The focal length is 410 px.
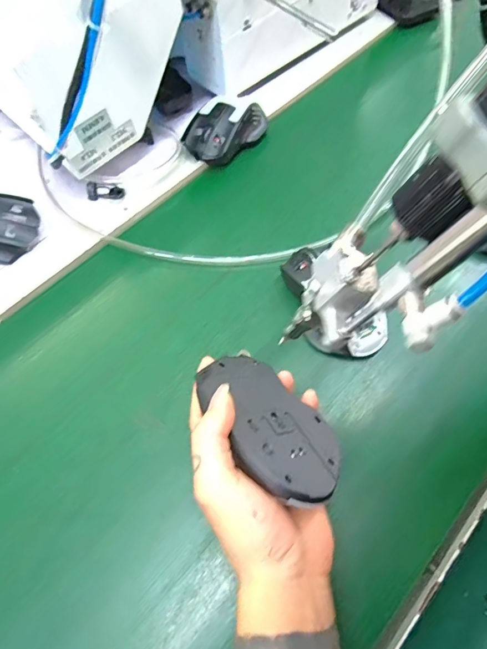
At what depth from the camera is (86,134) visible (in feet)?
1.374

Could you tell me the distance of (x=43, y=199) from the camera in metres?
0.462

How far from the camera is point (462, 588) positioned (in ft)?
0.891

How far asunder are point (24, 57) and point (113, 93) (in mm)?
198

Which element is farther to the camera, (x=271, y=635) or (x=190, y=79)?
(x=190, y=79)

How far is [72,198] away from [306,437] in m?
0.377

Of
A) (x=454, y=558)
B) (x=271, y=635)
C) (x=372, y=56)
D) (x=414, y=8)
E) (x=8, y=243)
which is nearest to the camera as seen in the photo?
(x=271, y=635)

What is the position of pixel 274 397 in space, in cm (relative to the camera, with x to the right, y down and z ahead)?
(2.1, 5.0, 28.2)

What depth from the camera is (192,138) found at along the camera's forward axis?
47.6 cm

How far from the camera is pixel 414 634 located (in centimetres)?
26.2

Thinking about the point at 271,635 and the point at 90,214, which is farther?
the point at 90,214

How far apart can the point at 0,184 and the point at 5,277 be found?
136 millimetres

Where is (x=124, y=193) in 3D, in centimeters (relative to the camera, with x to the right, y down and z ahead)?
(-13.3, -14.7, 46.3)

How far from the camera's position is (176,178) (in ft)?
1.558

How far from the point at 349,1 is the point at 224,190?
30.0 cm

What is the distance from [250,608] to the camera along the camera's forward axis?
214 millimetres

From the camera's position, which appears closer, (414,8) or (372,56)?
(372,56)

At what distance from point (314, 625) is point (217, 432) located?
0.366ft

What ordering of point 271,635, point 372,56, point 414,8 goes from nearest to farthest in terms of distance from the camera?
point 271,635
point 372,56
point 414,8

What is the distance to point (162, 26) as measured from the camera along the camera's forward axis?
0.404m

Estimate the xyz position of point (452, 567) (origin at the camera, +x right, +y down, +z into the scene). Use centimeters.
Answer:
(14.1, 16.4, 27.8)

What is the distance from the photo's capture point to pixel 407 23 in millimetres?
596

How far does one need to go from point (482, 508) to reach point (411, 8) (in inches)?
29.13
